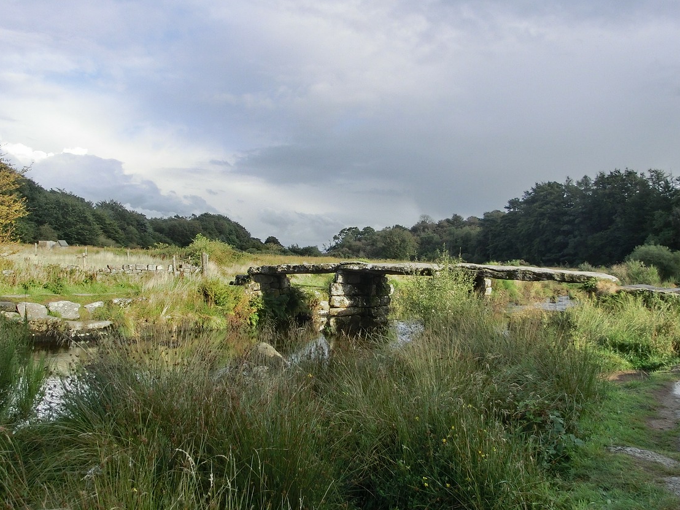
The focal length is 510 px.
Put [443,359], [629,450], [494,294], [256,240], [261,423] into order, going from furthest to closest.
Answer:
[256,240] > [494,294] > [443,359] > [629,450] > [261,423]

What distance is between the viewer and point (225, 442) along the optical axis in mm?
3116

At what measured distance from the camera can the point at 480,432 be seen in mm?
3404

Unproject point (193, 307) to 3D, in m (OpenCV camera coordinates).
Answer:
(-4.14, 1.49, 14.33)

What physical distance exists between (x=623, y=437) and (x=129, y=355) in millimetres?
4285

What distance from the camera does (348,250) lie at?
4490 cm

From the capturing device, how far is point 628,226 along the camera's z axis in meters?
31.7

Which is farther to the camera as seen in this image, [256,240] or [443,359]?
[256,240]

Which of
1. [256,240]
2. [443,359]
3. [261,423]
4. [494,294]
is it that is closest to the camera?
[261,423]

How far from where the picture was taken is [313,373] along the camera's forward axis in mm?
5707

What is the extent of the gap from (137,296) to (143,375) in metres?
11.2

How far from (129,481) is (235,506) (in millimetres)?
709

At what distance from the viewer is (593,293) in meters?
10.4

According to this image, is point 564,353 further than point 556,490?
Yes

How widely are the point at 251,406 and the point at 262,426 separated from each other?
1.01 ft

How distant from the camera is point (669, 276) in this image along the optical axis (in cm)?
1984

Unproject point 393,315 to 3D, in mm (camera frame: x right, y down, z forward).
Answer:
(1666, 1897, 16146)

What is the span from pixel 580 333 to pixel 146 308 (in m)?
10.5

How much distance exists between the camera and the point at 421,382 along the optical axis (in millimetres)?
4319

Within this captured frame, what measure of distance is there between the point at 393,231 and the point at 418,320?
3220 centimetres

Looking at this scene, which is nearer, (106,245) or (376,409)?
(376,409)

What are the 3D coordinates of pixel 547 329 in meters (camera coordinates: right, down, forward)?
(2.74, 0.99, 6.82)

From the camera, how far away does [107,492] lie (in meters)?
2.22
